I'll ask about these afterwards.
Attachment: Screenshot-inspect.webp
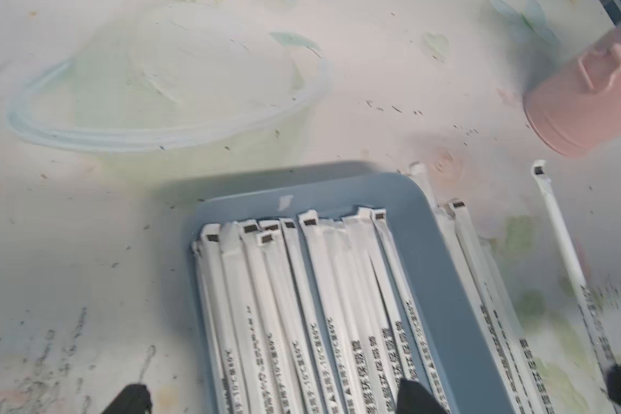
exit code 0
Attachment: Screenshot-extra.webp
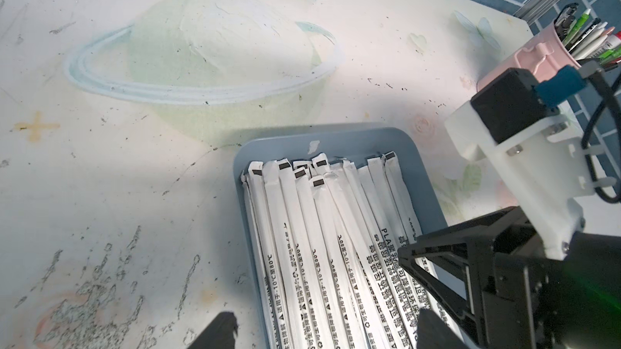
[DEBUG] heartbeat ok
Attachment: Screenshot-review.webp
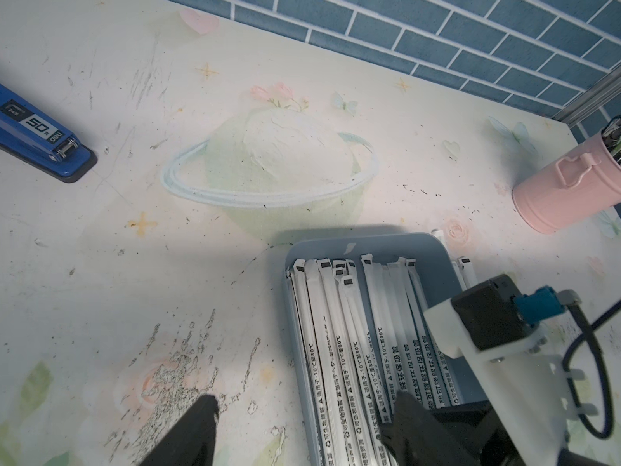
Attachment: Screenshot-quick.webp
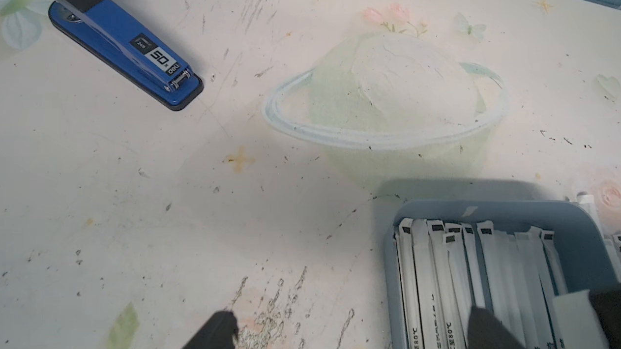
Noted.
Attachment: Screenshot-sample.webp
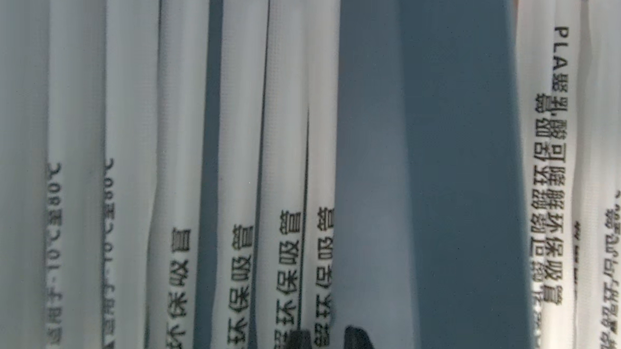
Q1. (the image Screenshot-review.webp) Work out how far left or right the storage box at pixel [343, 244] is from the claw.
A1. right: 1.5 inches

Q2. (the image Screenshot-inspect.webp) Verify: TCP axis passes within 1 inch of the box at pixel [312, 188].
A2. no

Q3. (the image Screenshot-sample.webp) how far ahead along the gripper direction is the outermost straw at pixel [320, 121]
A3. 1.0 inches

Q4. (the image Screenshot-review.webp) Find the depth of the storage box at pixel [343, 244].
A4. 10.2 inches

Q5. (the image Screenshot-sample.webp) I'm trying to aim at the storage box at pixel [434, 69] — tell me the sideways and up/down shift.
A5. right: 1.1 inches and up: 2.3 inches

